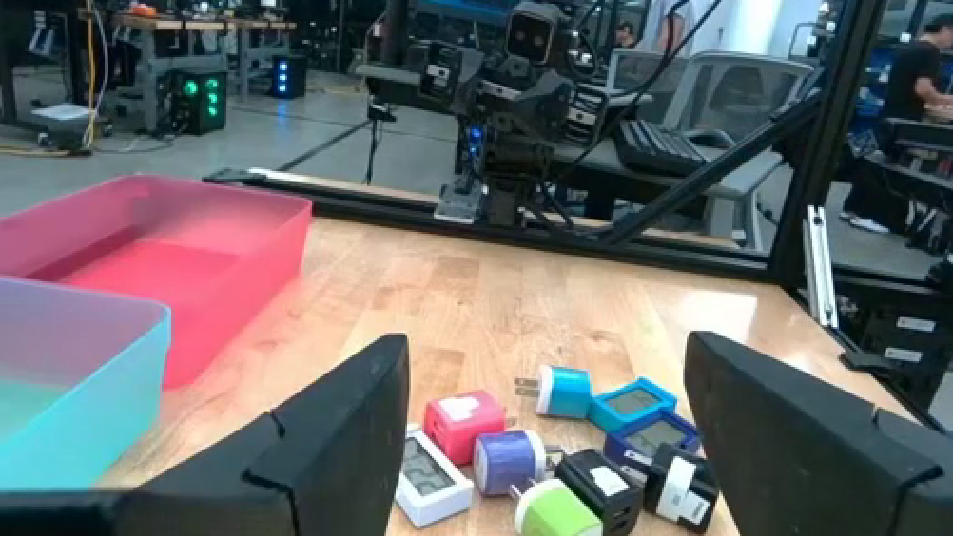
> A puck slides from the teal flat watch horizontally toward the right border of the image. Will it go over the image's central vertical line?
No.
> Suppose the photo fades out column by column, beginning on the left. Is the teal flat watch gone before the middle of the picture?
No.
